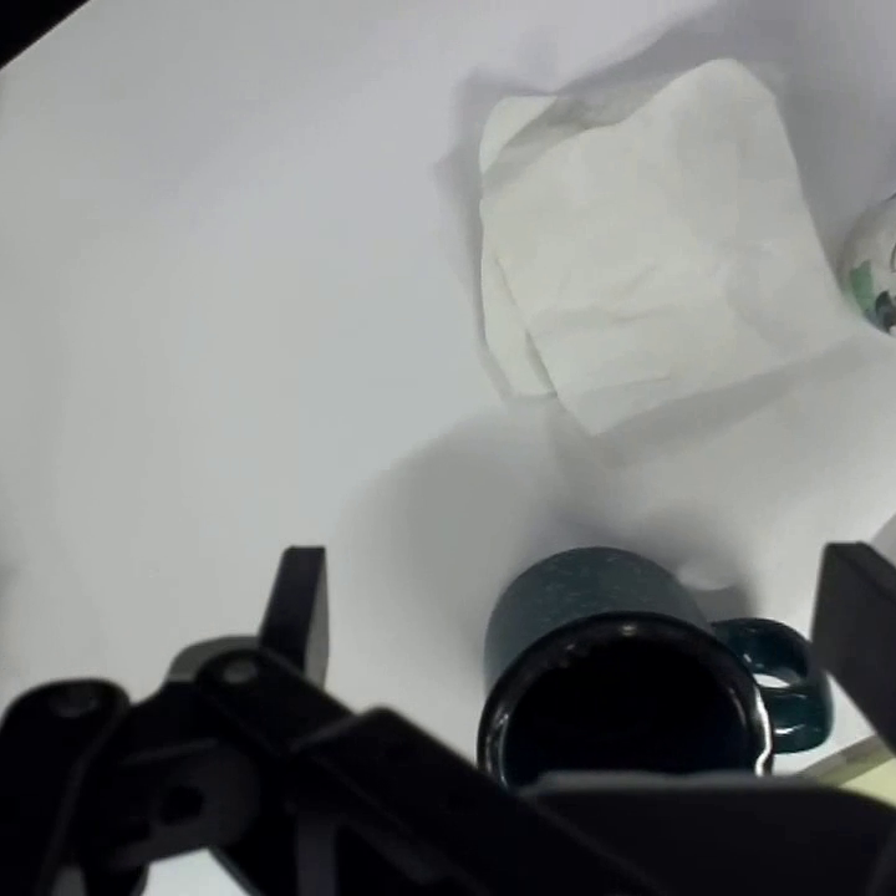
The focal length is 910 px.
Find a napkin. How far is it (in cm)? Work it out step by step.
Location: (660, 237)
Edges: (483, 290), (797, 180)
Apparent span = √((797 - 483)² + (290 - 180)²) = 333 px
Actual span ≈ 12.5 cm
Distance from the camera = focal length · actual span / apparent span = 910 · 12.5 / 333 = 34.2 cm
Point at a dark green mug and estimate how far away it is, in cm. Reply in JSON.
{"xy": [573, 596], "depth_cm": 33.8}
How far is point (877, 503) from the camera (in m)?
0.391
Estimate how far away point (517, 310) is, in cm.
37.8
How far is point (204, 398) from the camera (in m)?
0.397
